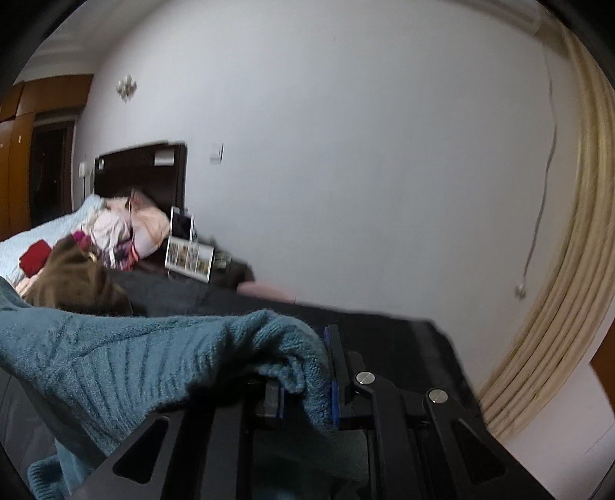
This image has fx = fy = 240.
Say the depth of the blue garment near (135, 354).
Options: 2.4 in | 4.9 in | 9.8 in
2.4 in

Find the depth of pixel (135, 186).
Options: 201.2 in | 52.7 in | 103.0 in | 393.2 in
52.7 in

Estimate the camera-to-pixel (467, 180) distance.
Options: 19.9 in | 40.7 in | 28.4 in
28.4 in

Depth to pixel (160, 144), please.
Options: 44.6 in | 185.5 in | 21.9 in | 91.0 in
44.6 in

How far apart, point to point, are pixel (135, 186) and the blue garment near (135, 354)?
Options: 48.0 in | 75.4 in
75.4 in

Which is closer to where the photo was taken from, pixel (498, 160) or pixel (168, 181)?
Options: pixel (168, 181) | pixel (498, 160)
pixel (498, 160)

